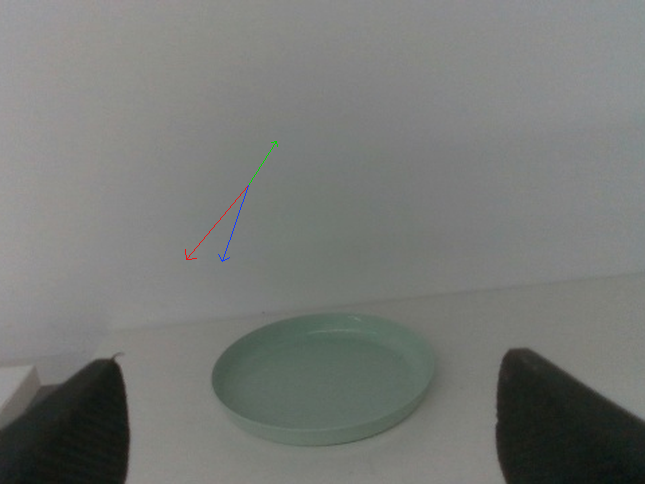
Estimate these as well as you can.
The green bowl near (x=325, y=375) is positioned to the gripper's right.
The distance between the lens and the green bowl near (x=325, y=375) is 0.533 m.
